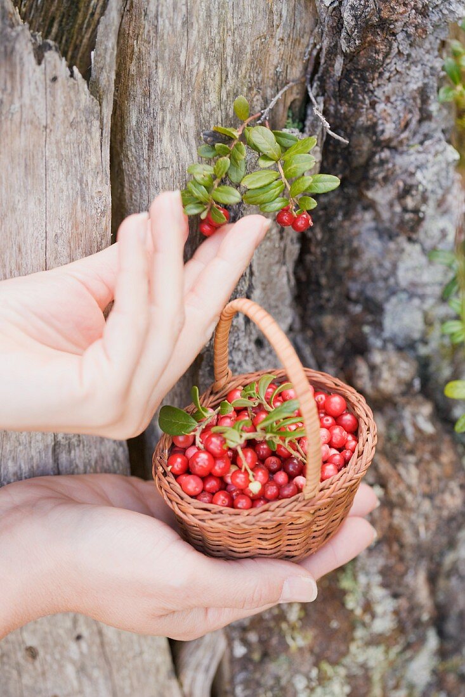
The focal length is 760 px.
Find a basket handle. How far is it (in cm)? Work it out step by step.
Location: (290, 369)
Endpoints: (231, 300), (319, 485)
Apparent size = sqrt((319 - 231)**2 + (485 - 300)**2) = 205 px
True size ~ 7.8 cm
Distance from the camera = focal length * true size / apparent size = 760 * 7.8 / 205 = 28.9 cm
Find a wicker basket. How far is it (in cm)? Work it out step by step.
Location: (276, 516)
Endpoints: (259, 556), (283, 332)
Apparent size = sqrt((283 - 259)**2 + (556 - 332)**2) = 225 px
True size ~ 9.3 cm
Distance from the camera = focal length * true size / apparent size = 760 * 9.3 / 225 = 31.4 cm
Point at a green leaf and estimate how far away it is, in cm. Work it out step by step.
Location: (264, 194)
Endpoints: (244, 201), (283, 186)
Apparent size = sqrt((283 - 244)**2 + (201 - 186)**2) = 42 px
True size ~ 1.8 cm
Distance from the camera = focal length * true size / apparent size = 760 * 1.8 / 42 = 32.6 cm
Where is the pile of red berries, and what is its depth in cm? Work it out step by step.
Location: (257, 457)
Endpoints: (174, 476), (358, 427)
Apparent size = sqrt((358 - 174)**2 + (476 - 427)**2) = 190 px
True size ~ 8.2 cm
Distance from the camera = focal length * true size / apparent size = 760 * 8.2 / 190 = 32.8 cm
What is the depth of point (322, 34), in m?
0.36
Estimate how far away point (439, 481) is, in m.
0.46
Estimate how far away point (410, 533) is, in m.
0.46
